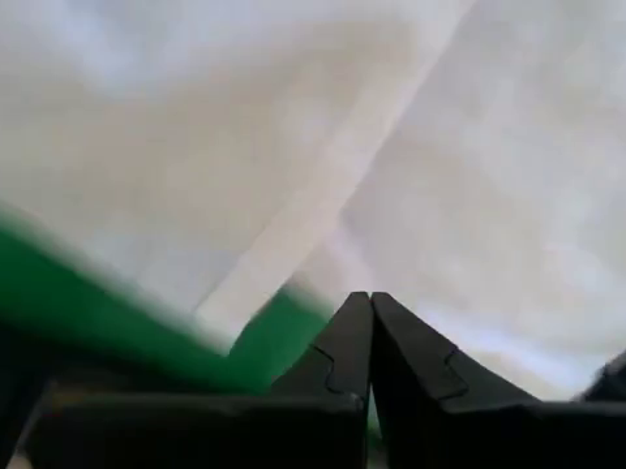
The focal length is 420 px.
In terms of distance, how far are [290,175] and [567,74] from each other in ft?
0.491

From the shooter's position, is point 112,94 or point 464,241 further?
point 464,241

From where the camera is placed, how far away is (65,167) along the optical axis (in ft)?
0.575

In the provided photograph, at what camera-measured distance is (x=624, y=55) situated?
0.214 meters

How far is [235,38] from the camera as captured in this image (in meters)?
0.168

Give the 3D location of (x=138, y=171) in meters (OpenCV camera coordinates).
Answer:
(-0.076, -0.027, 0.184)

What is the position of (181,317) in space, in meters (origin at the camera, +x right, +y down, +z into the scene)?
(-0.069, 0.044, 0.223)

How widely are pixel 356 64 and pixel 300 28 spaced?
2.9 centimetres

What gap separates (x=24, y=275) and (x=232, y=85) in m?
0.128

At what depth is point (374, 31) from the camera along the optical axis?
17.9 cm

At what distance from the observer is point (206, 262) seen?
21.3 centimetres

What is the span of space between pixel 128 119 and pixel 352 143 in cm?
9.8

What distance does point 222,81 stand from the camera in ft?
0.571

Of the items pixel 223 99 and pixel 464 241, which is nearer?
pixel 223 99

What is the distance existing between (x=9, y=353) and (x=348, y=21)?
0.204m

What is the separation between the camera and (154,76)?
16.7 cm

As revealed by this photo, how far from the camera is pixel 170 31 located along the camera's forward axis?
0.161 metres

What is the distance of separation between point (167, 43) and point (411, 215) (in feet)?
0.466

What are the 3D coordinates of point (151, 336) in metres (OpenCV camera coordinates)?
(-0.086, 0.055, 0.226)

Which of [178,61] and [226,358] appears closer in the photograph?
[178,61]

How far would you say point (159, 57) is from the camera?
0.540 feet
